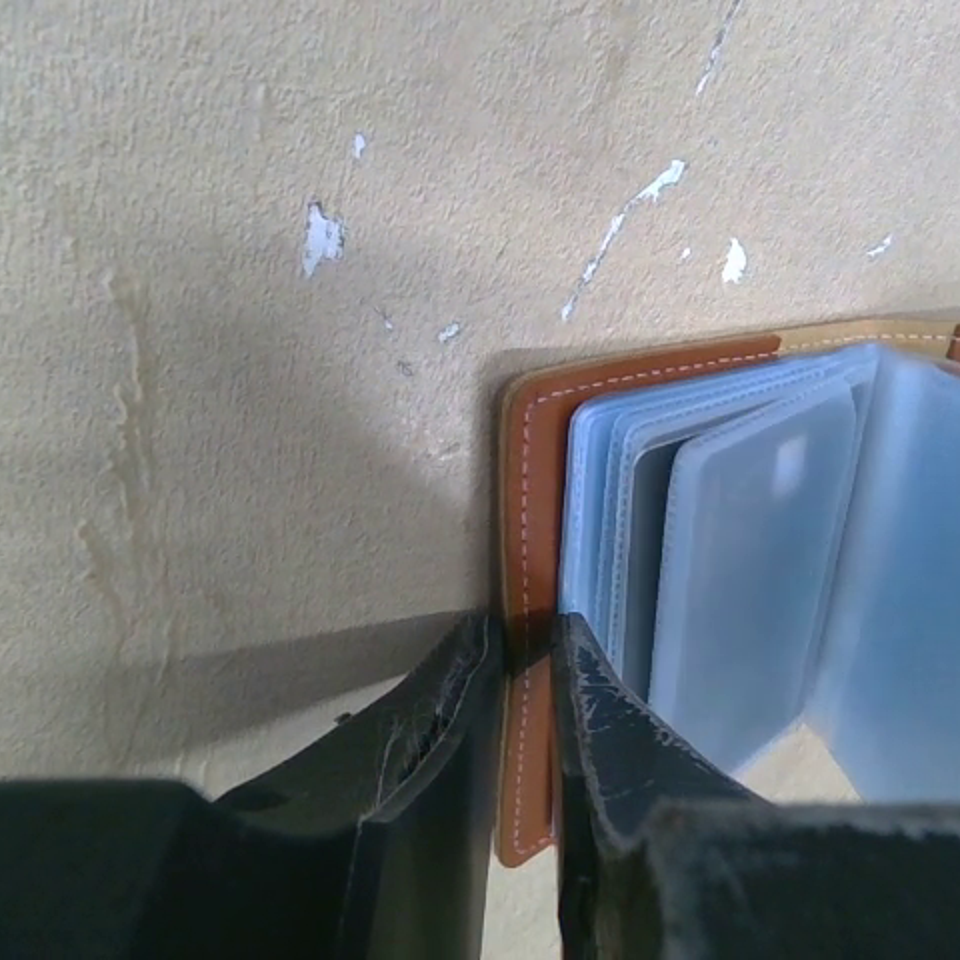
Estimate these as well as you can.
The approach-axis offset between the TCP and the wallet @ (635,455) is 1.5 cm.
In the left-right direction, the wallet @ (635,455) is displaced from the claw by 1.8 cm to the right.
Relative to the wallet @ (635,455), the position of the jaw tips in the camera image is lower.
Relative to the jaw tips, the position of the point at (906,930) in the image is lower.
